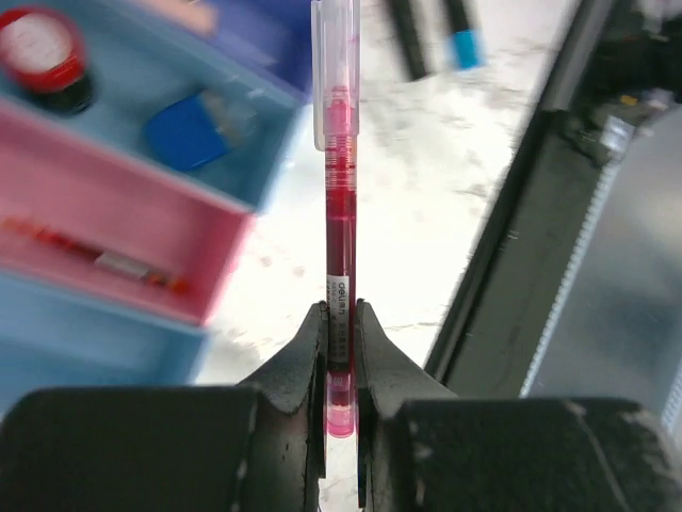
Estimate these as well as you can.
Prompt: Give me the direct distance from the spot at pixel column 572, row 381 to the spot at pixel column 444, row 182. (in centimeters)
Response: Roughly 33.7 centimeters.

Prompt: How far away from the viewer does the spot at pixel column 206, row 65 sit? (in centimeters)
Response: Estimated at 25.2 centimeters.

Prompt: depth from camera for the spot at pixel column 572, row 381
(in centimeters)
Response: Roughly 54.4 centimeters from the viewpoint.

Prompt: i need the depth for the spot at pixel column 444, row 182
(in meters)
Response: The depth is 0.411 meters.

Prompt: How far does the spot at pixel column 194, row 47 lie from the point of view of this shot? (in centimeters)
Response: About 23.4 centimeters.

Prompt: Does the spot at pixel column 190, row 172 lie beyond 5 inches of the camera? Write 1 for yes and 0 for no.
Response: 1

